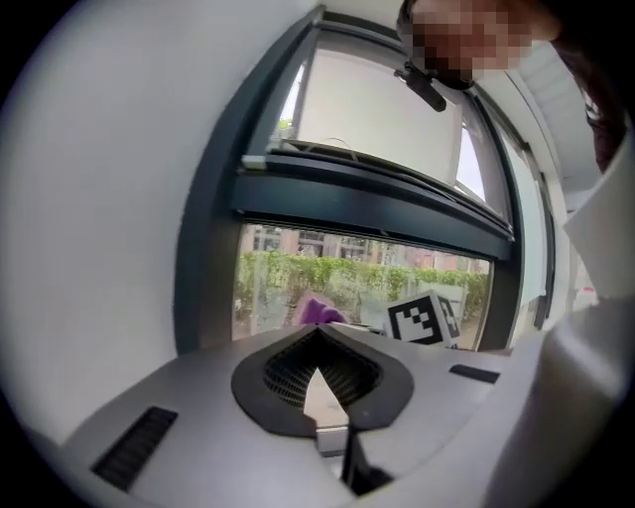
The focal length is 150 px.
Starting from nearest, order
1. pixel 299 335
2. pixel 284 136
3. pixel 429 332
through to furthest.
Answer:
pixel 299 335, pixel 429 332, pixel 284 136

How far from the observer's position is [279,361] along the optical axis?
0.212 feet

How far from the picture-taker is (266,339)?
80 millimetres

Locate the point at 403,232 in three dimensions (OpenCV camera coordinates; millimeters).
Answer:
(148, -34, 235)

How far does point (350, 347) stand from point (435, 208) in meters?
0.31

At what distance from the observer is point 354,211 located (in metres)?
0.22

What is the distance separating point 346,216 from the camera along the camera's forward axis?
222 millimetres

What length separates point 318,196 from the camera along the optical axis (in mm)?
216

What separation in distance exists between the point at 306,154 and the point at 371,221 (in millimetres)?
143

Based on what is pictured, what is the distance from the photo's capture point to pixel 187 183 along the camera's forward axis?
14.3 centimetres

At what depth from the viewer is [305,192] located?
21.3cm

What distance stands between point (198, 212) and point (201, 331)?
0.515 ft

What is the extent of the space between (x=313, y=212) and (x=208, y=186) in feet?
0.48

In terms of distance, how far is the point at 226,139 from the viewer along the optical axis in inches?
6.22

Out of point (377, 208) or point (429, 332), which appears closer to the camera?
point (429, 332)

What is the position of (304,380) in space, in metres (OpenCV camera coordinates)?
(-0.009, 0.089, 0.085)

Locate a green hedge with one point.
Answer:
[347, 274]

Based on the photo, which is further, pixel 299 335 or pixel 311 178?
pixel 311 178
